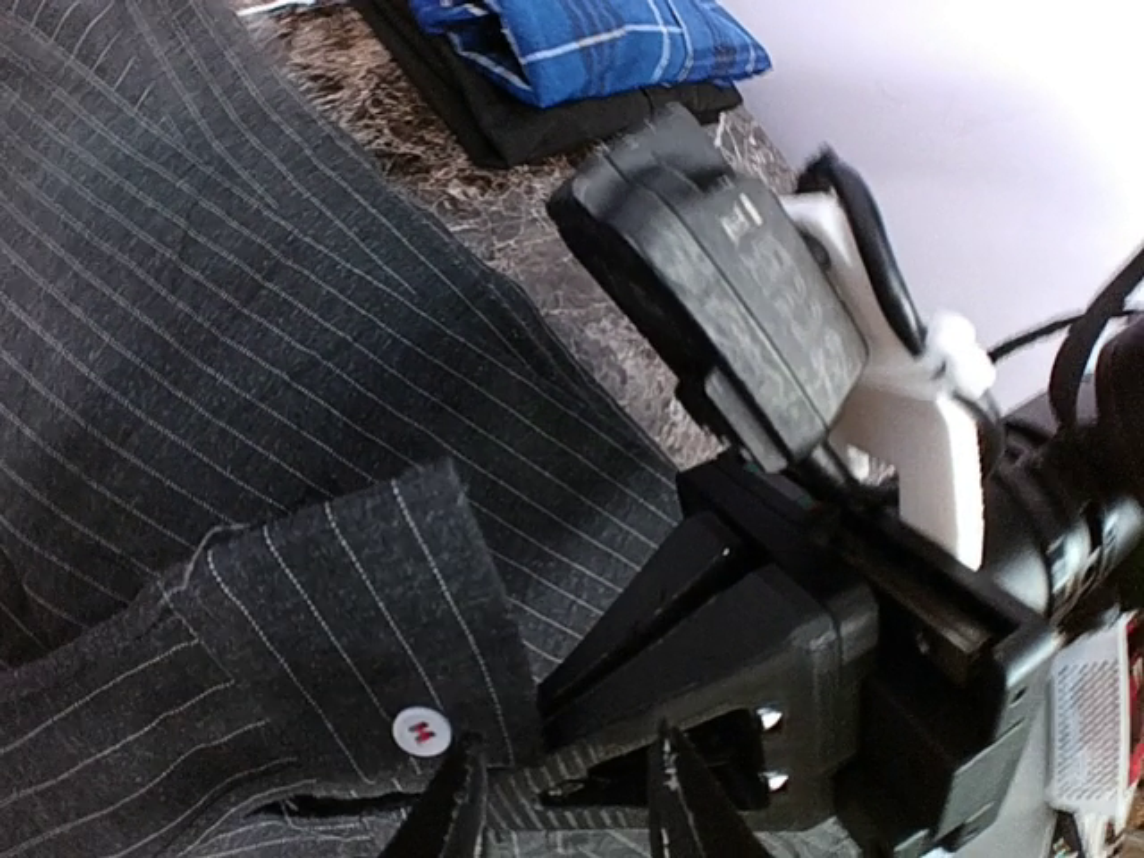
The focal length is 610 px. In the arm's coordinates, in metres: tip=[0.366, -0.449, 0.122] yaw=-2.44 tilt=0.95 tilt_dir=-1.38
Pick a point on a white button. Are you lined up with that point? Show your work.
White button: at (422, 733)
Going straight down, the gripper lands at: (397, 713)
Offset right in the picture ≈ -0.015 m, ignoring height (the point only appears right of the landing spot because of the viewpoint)
Offset up in the picture ≈ 0.001 m
Picture right, in the arm's axes = (cos(yaw), sin(yaw)) = (cos(-2.44), sin(-2.44)) = (-0.764, -0.645)
Picture up, in the arm's axes = (-sin(yaw), cos(yaw)) = (0.645, -0.764)
Move = offset right × picture right + offset up × picture up = -0.015 × (-0.764, -0.645) + 0.001 × (0.645, -0.764) = (0.012, 0.009) m
Target = tip + move = (0.366, -0.449) + (0.012, 0.009) = (0.378, -0.440) m
Distance to move = √(0.012² + 0.009²) = 0.015 m
Lined up (within 0.02 m)? 0.015 < 0.02, so yes
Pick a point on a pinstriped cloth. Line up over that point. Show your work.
Pinstriped cloth: at (376, 438)
Going straight down, the gripper lands at: (397, 713)
Offset right in the picture ≈ -0.011 m
Offset up in the picture ≈ 0.083 m
Picture right, in the arm's axes = (cos(yaw), sin(yaw)) = (cos(-2.44), sin(-2.44)) = (-0.764, -0.645)
Picture up, in the arm's axes = (-sin(yaw), cos(yaw)) = (0.645, -0.764)
Move = offset right × picture right + offset up × picture up = -0.011 × (-0.764, -0.645) + 0.083 × (0.645, -0.764) = (0.062, -0.056) m
Target = tip + move = (0.366, -0.449) + (0.062, -0.056) = (0.428, -0.505) m
Distance to move = √(0.062² + (-0.056)²) = 0.084 m
Lined up already (within 0.02 m)? 0.084 ≥ 0.02, so no
